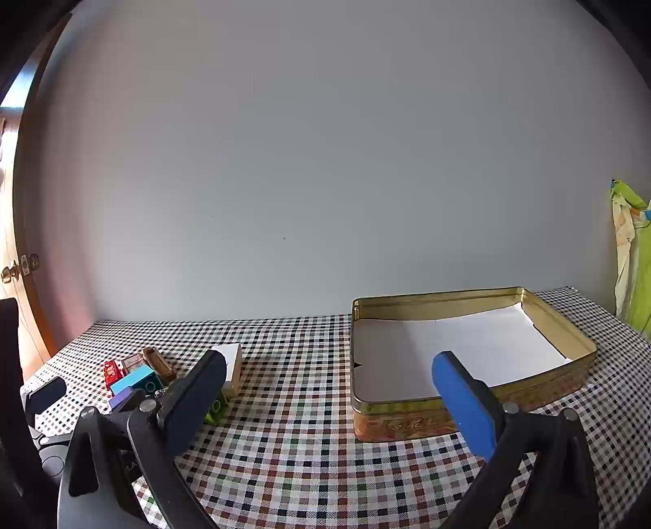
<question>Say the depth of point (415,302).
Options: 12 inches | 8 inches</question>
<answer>12 inches</answer>
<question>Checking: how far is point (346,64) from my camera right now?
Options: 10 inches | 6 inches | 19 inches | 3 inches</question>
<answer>10 inches</answer>
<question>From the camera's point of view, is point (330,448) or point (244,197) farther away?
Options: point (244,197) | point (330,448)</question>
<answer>point (244,197)</answer>
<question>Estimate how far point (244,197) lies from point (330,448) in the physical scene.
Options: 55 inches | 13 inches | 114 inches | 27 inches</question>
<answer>13 inches</answer>
